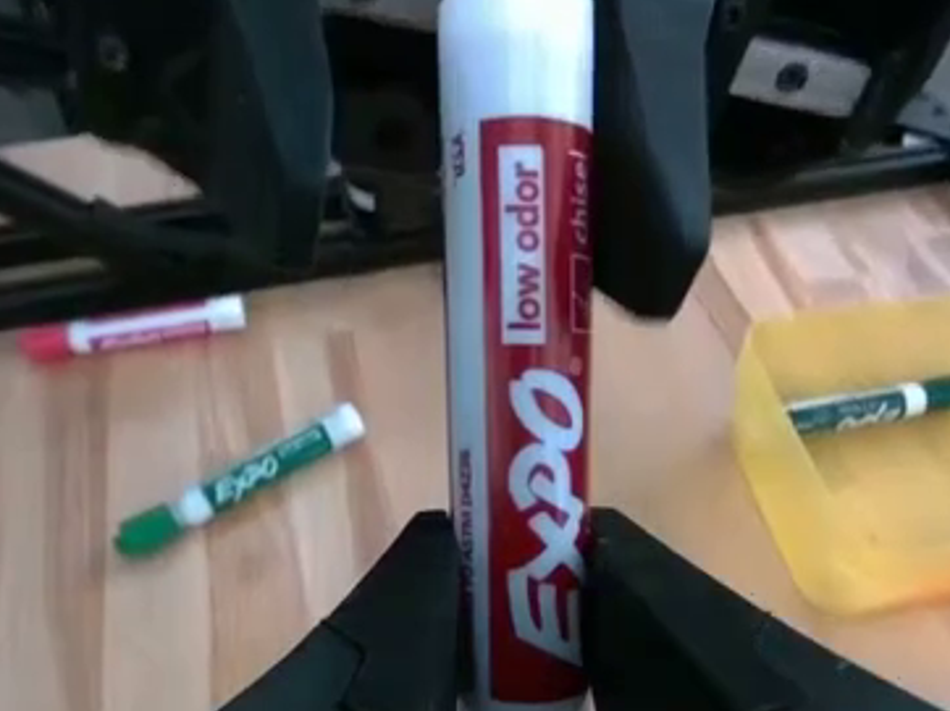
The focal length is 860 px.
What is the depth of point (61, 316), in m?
0.486
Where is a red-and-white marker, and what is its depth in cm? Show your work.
Position in the image: (518, 14)
Edges: (450, 431), (586, 431)
Apparent span = 586 - 450 = 136 px
Actual span ≈ 1.5 cm
Distance = focal length · actual span / apparent span = 860 · 1.5 / 136 = 9.5 cm
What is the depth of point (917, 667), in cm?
34.9
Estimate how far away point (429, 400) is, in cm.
44.6
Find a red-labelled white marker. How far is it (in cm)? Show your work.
Position in the image: (169, 324)
Edges: (23, 348), (243, 310)
Apparent span = √((243 - 23)² + (348 - 310)²) = 223 px
Actual span ≈ 12.0 cm
Distance = focal length · actual span / apparent span = 860 · 12.0 / 223 = 46.3 cm
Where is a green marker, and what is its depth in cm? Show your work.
Position in the image: (156, 526)
Edges: (117, 548), (360, 419)
Apparent span = √((360 - 117)² + (548 - 419)²) = 275 px
Actual span ≈ 12.5 cm
Distance = focal length · actual span / apparent span = 860 · 12.5 / 275 = 39.1 cm
